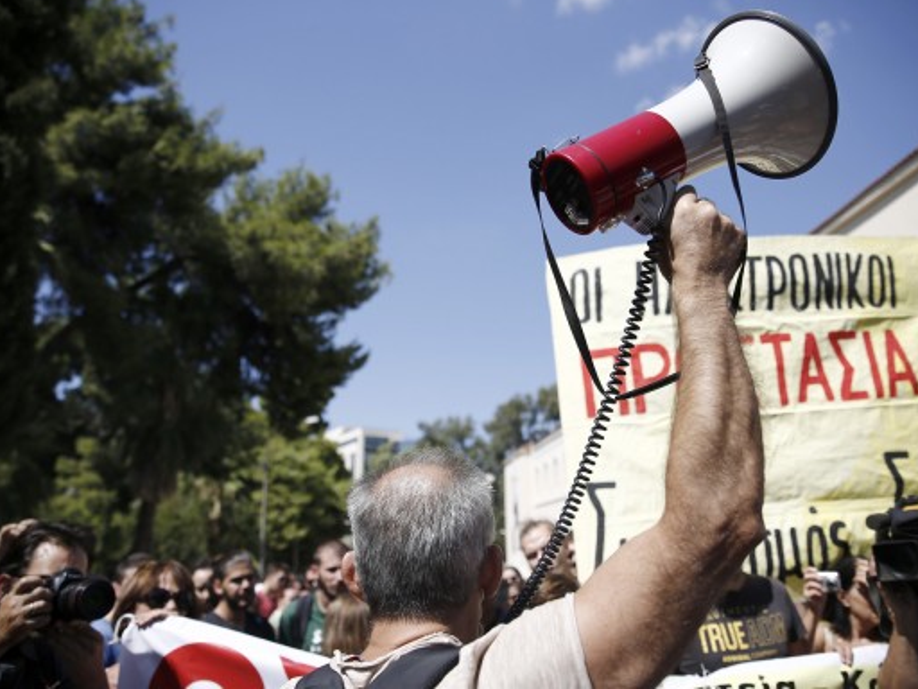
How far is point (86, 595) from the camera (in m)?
2.30
